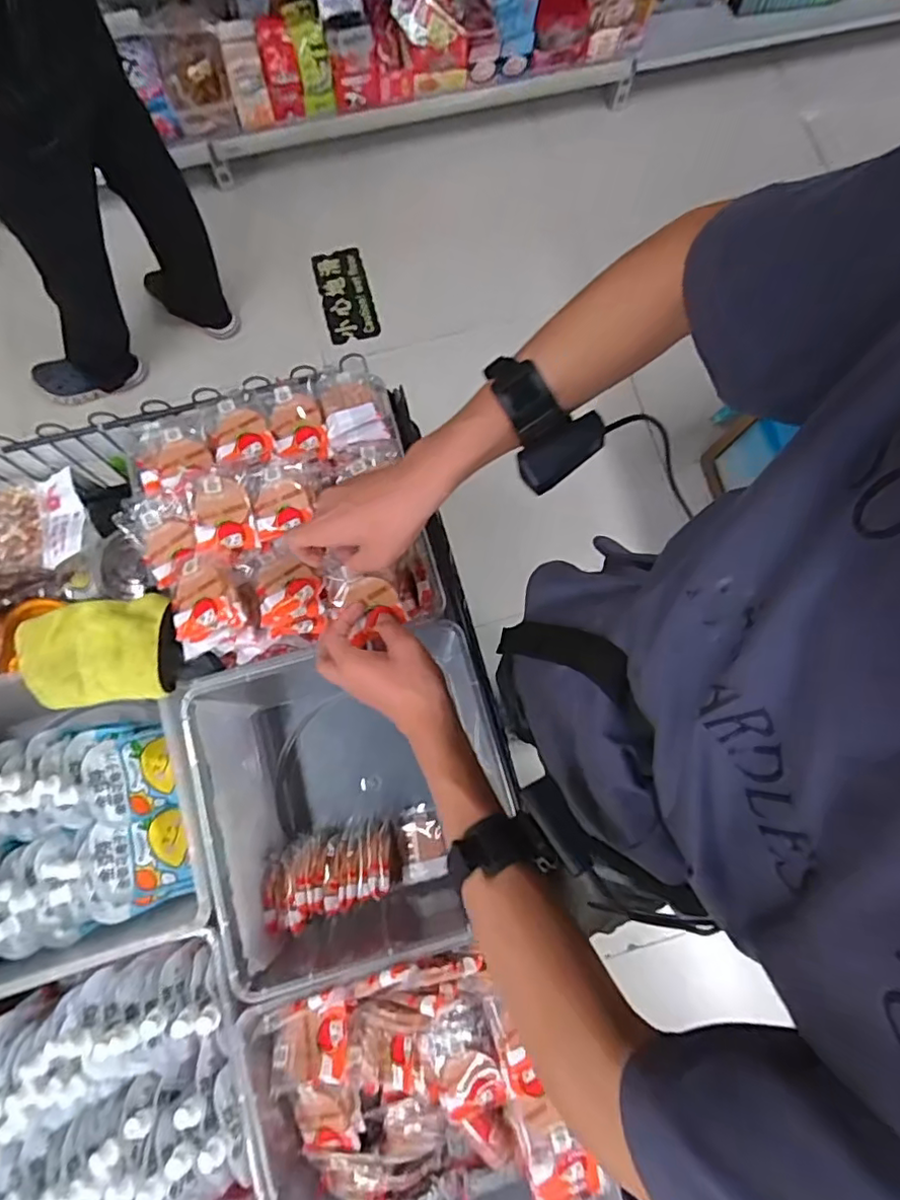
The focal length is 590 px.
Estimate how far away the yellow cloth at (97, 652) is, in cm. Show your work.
Edges: (15, 663), (178, 644)
Real size ≈ 16.6 cm
Apparent size = √((178 − 15)² + (663 − 644)²) = 164 px
Distance = focal length × real size ÷ apparent size = 590 × 16.6 ÷ 164 = 59.7 cm
